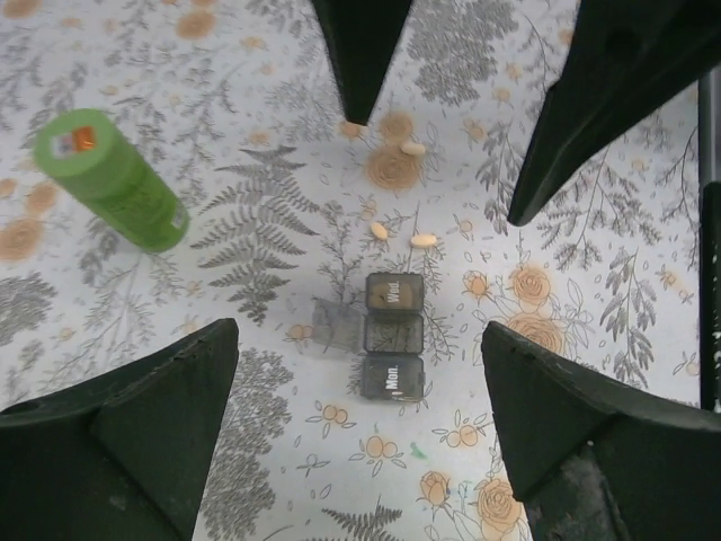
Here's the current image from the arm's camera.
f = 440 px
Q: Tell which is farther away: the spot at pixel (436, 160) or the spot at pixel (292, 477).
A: the spot at pixel (436, 160)
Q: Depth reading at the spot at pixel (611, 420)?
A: about 7.2 cm
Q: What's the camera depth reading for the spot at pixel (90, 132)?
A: about 25.9 cm
